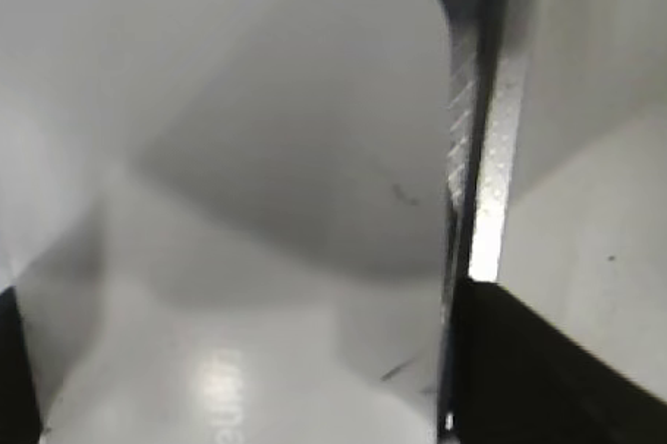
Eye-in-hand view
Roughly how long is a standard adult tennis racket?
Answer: About 69 cm (27 inches)
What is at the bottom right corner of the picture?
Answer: A black, angled shape, probably a gripper finger
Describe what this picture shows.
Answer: A blurry close-up shows a smooth, pale grey surface with soft shadows and partial lettering, beside a narrow dark gap and a shiny strip, with black shapes at the lower edges.
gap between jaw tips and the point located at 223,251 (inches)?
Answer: 1.0 inches.
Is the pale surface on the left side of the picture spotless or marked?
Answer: It is marked, with a few small dark smudges or scratches on it.
